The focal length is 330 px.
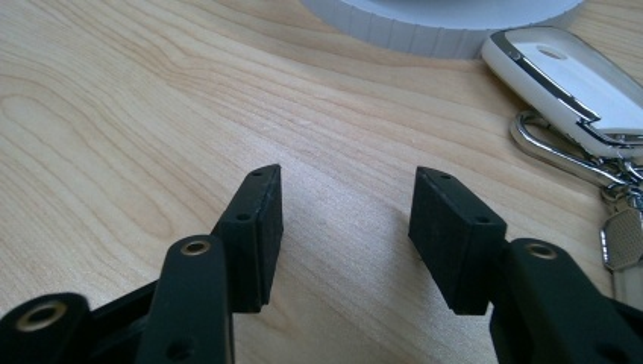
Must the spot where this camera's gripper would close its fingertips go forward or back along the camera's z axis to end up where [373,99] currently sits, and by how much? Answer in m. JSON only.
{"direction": "forward", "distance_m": 0.026}

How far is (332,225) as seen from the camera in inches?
4.33

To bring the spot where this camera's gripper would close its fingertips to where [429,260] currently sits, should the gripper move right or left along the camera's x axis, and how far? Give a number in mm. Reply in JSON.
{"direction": "right", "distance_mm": 20}

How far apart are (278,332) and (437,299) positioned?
48 millimetres

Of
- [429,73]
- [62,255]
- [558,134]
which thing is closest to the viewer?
[62,255]

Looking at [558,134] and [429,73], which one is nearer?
[558,134]

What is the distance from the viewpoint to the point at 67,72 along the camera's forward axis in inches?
5.74

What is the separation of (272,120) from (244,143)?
0.01m

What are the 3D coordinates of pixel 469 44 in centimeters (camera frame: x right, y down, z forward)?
(6.5, -6.0, 14.4)

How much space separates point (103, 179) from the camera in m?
0.12

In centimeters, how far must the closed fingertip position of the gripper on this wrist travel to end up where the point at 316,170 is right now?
1.7

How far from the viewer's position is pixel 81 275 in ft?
0.33

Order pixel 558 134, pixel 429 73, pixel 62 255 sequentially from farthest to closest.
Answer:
pixel 429 73 → pixel 558 134 → pixel 62 255

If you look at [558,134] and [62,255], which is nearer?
[62,255]

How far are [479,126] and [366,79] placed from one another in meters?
0.05

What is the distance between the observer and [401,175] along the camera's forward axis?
0.393 feet

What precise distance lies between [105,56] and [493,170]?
0.17 metres

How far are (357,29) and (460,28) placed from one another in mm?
45

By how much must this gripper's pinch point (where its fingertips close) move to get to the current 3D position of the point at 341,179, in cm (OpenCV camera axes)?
(-0.1, -0.7, 0.6)

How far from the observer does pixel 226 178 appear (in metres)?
0.12

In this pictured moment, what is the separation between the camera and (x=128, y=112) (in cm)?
13.4

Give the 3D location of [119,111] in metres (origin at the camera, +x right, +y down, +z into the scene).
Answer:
(-0.083, -0.029, 0.134)

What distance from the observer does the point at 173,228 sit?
0.11 meters

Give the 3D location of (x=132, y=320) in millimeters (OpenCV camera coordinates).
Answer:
(-36, 26, 62)

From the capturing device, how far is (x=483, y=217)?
6.9 centimetres

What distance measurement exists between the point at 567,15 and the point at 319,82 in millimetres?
120

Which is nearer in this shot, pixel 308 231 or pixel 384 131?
pixel 308 231
